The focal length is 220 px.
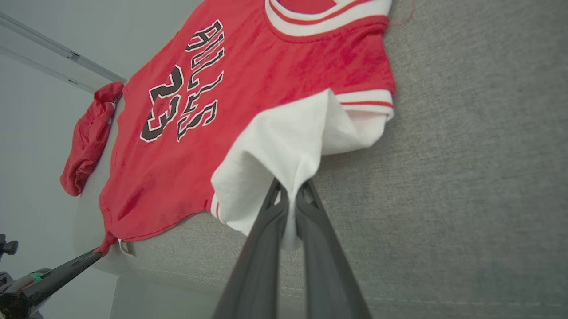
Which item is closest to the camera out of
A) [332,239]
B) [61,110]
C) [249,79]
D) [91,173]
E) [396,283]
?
[332,239]

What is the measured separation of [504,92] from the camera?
0.299 ft

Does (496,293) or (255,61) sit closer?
(496,293)

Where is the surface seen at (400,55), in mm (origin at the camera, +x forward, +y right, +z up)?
(120, 65, 58)

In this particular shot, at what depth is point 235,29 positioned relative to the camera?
0.22 metres

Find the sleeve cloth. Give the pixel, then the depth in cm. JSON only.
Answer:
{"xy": [284, 145], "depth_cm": 9.4}

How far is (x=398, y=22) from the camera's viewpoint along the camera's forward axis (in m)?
0.12

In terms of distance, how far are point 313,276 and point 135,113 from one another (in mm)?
370

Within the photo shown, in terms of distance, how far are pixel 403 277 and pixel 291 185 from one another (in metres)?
0.08

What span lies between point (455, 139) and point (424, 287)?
72 millimetres

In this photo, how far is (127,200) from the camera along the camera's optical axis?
0.27 m

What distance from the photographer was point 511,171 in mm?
86

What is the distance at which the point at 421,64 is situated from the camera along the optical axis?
0.11m

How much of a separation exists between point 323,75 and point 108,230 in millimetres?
350

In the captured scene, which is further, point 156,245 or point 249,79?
point 156,245

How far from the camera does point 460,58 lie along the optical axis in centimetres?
10.3

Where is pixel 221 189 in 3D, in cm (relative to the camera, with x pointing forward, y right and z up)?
(11.4, -3.2, -1.6)

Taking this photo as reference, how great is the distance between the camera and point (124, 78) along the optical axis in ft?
3.17
